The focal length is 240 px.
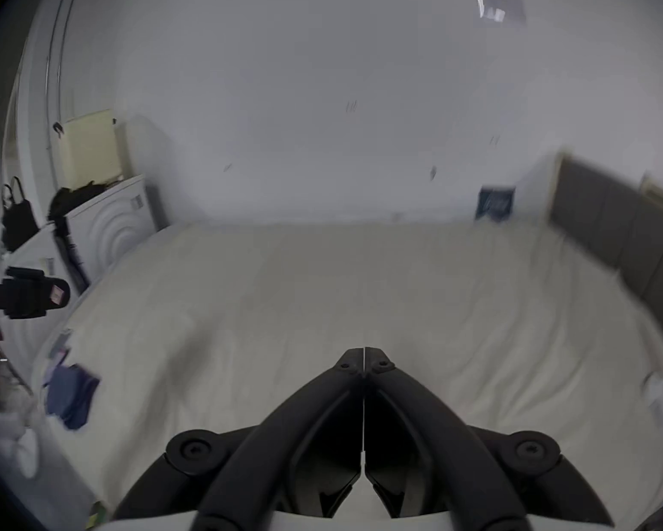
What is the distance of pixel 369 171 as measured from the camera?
0.98 meters

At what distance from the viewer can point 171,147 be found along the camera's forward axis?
109.3 cm

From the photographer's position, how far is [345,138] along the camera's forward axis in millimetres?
927

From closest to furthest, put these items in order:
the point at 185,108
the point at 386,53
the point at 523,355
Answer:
the point at 523,355 → the point at 386,53 → the point at 185,108

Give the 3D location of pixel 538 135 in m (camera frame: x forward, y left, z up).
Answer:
(0.703, -0.906, 0.575)

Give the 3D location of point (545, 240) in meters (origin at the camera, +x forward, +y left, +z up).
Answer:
(0.785, -0.935, 0.096)

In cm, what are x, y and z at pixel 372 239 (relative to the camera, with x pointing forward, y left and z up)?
(93.0, -15.6, 9.9)

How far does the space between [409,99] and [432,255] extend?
63.4cm

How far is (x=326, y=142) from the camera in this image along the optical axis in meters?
0.95

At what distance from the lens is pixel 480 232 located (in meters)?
0.92

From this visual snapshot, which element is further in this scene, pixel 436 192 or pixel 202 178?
pixel 202 178

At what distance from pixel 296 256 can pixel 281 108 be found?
25.57 inches

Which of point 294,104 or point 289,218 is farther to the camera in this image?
point 289,218

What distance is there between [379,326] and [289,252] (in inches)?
18.74

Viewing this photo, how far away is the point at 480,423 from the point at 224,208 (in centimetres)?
134.9

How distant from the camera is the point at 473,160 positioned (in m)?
0.85

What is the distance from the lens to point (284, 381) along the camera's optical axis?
44.4 centimetres

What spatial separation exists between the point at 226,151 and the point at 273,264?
67.4 cm

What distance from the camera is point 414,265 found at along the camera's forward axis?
0.76 m

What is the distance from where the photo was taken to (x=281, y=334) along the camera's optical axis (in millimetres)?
554

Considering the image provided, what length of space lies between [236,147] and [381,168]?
0.70 meters

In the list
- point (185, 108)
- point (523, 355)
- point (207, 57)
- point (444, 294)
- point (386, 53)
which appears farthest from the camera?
point (185, 108)
